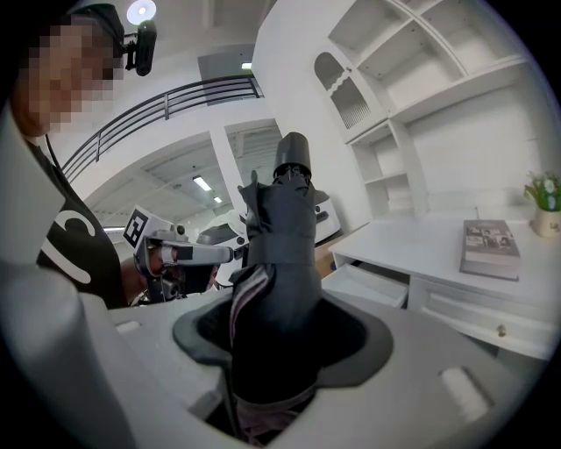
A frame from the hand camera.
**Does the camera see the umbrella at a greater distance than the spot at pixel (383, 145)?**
no

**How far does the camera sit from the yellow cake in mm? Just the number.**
can't see any yellow cake

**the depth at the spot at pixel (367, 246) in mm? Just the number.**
515

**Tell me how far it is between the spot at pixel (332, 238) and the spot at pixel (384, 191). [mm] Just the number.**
574

